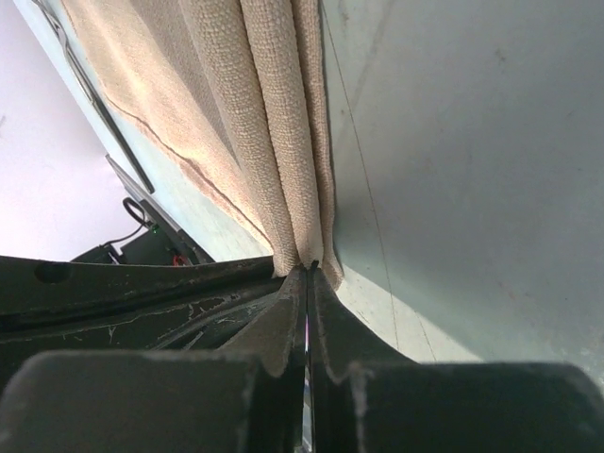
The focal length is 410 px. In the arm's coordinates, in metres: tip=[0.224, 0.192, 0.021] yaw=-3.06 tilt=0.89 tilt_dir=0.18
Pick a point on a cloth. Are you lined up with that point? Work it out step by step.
Cloth: at (207, 65)
Where the gripper would land, going straight down: (334, 253)
Error right in the picture ≈ -0.037 m
Error up in the picture ≈ 0.068 m
Picture right, in the arm's axes = (cos(yaw), sin(yaw)) = (cos(-3.06), sin(-3.06)) = (-0.997, -0.082)
Picture up, in the arm's axes = (-sin(yaw), cos(yaw)) = (0.082, -0.997)
Move = error right * picture right + error up * picture up = -0.037 * (-0.997, -0.082) + 0.068 * (0.082, -0.997) = (0.042, -0.065) m
Target = tip + move = (0.224, 0.192) + (0.042, -0.065) = (0.266, 0.127) m
Length of the move = sqrt(0.042^2 + (-0.065)^2) = 0.077 m
Lined up (within 0.02 m)? 0.077 >= 0.02, so no
